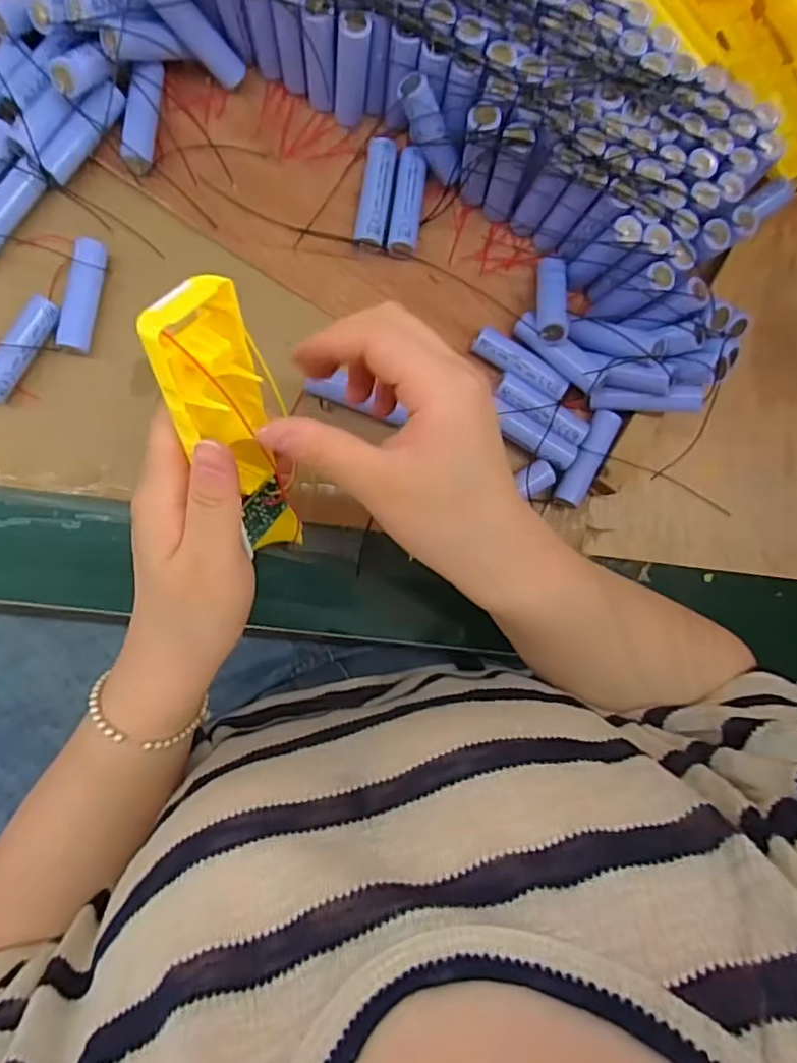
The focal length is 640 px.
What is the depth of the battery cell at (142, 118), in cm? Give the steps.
Endpoints: (149, 63), (135, 172)
True size ≈ 6.5 cm
Apparent size = √((149 − 135)² + (172 − 63)²) = 110 px
Depth = focal length × true size / apparent size = 640 × 6.5 / 110 = 37.8 cm
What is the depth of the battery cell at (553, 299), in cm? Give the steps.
Endpoints: (551, 256), (551, 342)
True size ≈ 5.4 cm
Apparent size = 342 − 256 = 86 px
Depth = focal length × true size / apparent size = 640 × 5.4 / 86 = 40.2 cm
